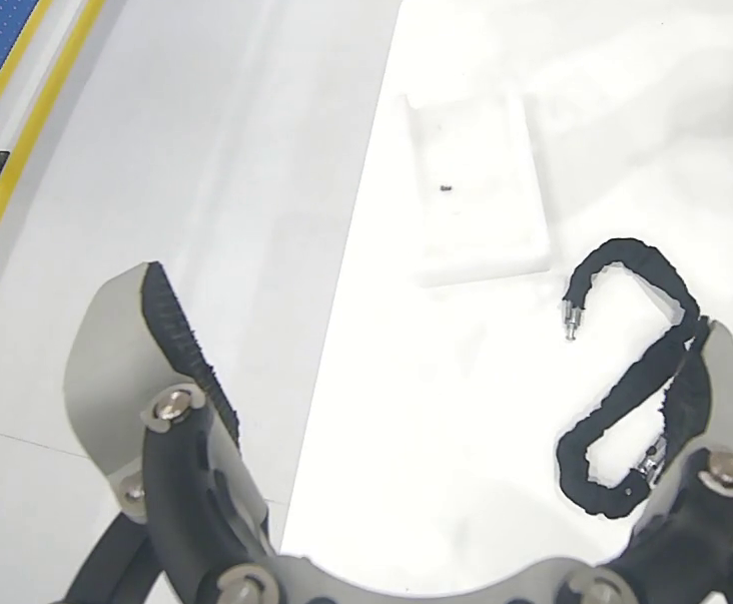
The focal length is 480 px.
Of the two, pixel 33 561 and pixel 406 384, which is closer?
pixel 406 384

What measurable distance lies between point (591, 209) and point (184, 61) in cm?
170.5

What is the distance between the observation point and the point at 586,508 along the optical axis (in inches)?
17.67

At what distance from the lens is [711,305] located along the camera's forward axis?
47.2cm

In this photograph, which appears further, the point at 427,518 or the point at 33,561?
the point at 33,561

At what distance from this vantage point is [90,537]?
1298 mm

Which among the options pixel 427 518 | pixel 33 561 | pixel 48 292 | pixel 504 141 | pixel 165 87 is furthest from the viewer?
pixel 165 87

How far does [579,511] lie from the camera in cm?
45.7

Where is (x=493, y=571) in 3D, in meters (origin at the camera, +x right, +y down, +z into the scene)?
(0.125, 0.268, 0.466)

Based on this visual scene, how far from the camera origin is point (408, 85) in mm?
665

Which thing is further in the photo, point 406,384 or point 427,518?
point 406,384

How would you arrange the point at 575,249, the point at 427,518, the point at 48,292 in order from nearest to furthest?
1. the point at 427,518
2. the point at 575,249
3. the point at 48,292

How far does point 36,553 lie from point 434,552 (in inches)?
52.01

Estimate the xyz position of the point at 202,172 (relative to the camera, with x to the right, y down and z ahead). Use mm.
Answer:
(-517, -410, 1568)

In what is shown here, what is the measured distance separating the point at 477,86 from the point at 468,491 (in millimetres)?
514

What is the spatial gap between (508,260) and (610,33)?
14.74 inches

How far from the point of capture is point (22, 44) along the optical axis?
2036mm

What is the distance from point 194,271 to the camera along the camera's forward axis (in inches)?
57.40

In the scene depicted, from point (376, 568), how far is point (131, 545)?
479mm

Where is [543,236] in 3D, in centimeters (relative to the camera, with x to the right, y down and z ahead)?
(19.2, -7.1, 50.2)

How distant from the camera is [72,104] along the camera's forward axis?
186.1 centimetres

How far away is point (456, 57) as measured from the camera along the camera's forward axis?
2.153 feet

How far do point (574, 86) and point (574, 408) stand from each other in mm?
416
